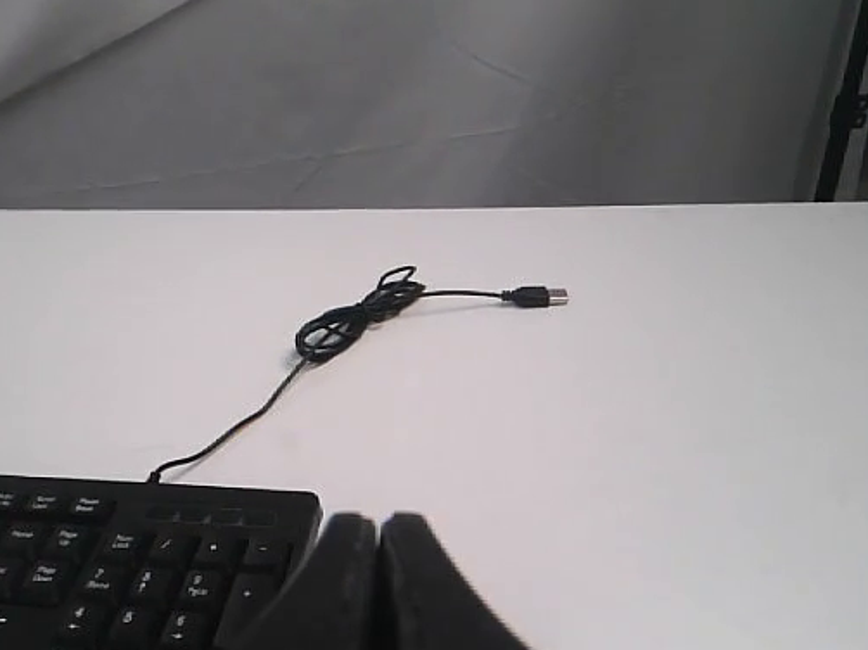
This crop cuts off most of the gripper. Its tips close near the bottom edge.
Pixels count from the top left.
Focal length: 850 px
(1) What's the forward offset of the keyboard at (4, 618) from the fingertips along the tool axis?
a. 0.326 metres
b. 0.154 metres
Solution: b
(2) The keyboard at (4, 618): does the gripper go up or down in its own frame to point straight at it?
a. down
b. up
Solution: a
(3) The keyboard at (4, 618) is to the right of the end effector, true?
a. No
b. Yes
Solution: a
